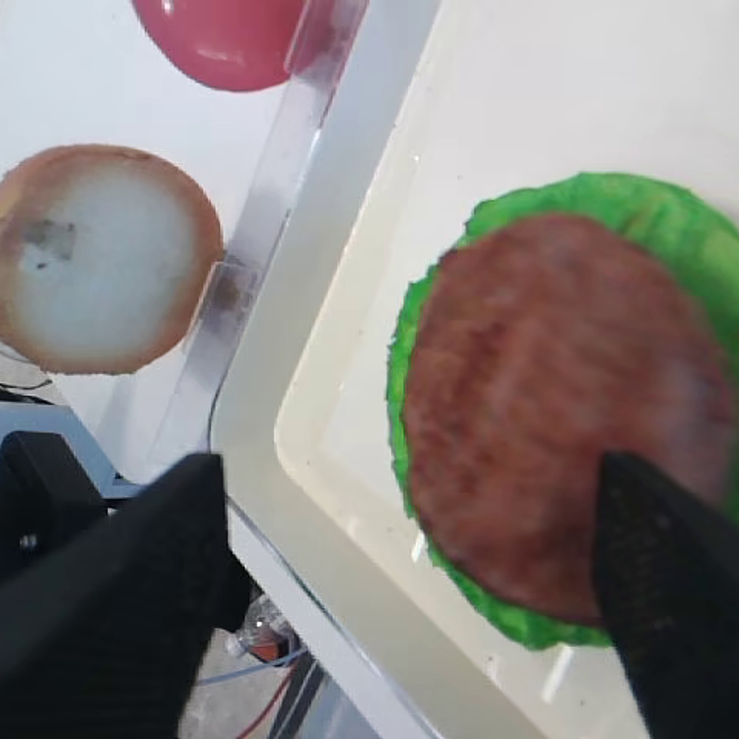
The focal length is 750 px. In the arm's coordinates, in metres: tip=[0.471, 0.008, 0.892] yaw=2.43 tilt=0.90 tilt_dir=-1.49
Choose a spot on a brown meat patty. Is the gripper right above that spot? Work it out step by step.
Brown meat patty: pixel (562, 401)
Going straight down, the gripper lands at: (539, 501)
Offset right in the picture: about 0.007 m
Offset up in the picture: about 0.019 m
Picture right, in the arm's axes = (cos(yaw), sin(yaw)) = (cos(2.43), sin(2.43)) = (-0.757, 0.653)
Picture up, in the arm's axes = (-sin(yaw), cos(yaw)) = (-0.653, -0.757)
Move = offset right * picture right + offset up * picture up = 0.007 * (-0.757, 0.653) + 0.019 * (-0.653, -0.757) = (-0.018, -0.010) m
New position = tip + move = (0.471, 0.008) + (-0.018, -0.010) = (0.453, -0.002) m
Distance to move = sqrt((-0.018)^2 + (-0.010)^2) = 0.021 m
Lined up (within 0.02 m)? 0.021 >= 0.02, so no
